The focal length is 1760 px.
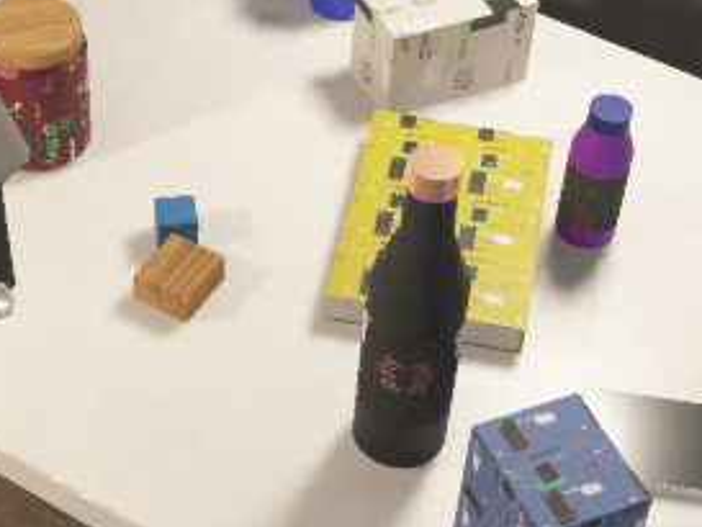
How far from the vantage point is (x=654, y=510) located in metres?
1.096

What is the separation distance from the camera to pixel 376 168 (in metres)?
1.263

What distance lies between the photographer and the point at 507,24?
4.359 feet

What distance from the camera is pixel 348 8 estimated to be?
4.622ft

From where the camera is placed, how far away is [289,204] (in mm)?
1265

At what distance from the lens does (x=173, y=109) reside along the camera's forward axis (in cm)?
133.0

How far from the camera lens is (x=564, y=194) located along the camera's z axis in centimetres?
123.7

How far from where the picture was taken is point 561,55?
4.621 ft
